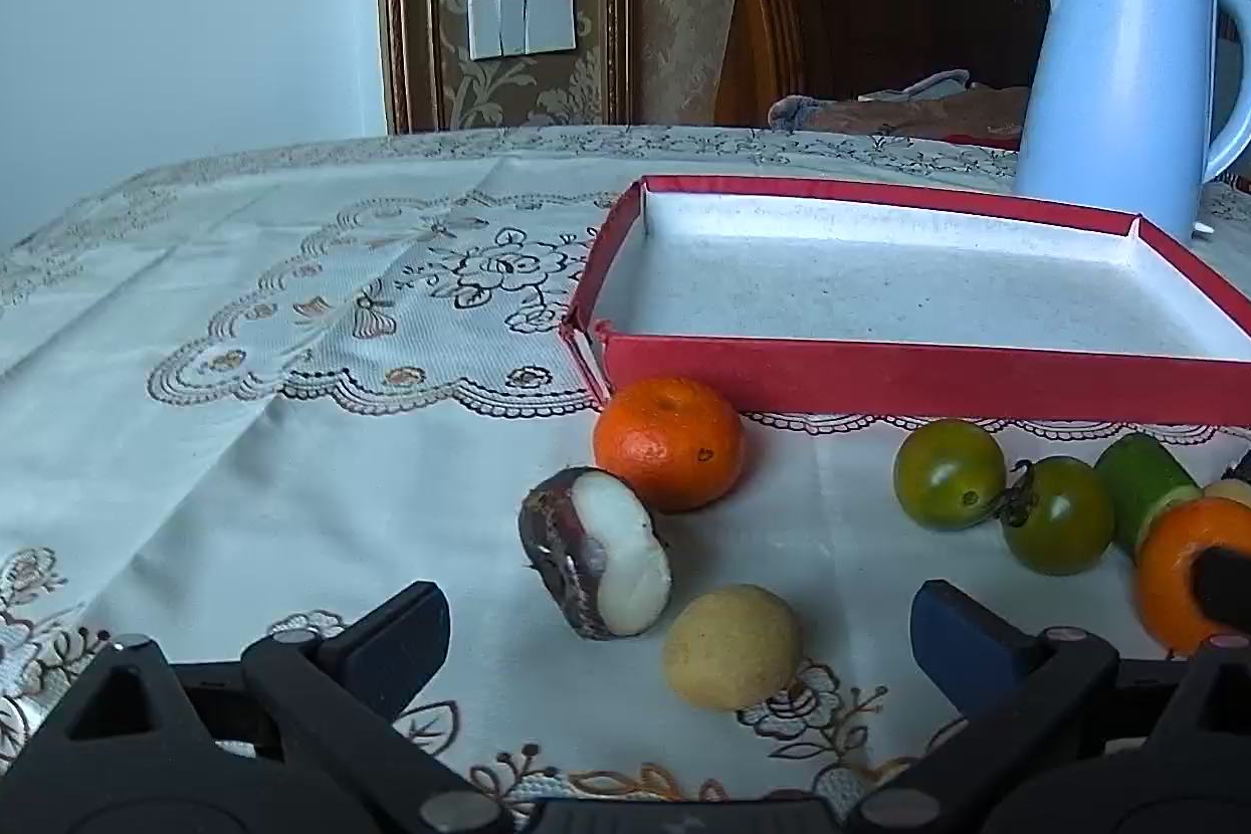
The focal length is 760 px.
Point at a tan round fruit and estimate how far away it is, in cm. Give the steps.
Location: (734, 645)
Endpoints: (661, 654), (802, 643)
Size in the image = sqrt((802 - 661)^2 + (654 - 643)^2) = 141 px
Real size ≈ 3.1 cm
Distance = focal length * real size / size in the image = 760 * 3.1 / 141 = 16.7 cm
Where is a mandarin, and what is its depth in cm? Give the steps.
Location: (668, 444)
Endpoints: (613, 394), (733, 488)
Size in the image = sqrt((733 - 613)^2 + (488 - 394)^2) = 152 px
Real size ≈ 4.5 cm
Distance = focal length * real size / size in the image = 760 * 4.5 / 152 = 22.5 cm
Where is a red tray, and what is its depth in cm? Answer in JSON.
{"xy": [943, 376], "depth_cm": 25.5}
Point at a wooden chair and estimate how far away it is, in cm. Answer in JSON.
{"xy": [850, 11], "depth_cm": 133.0}
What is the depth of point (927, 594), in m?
0.13
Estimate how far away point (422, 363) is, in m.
0.30
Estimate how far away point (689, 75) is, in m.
1.28
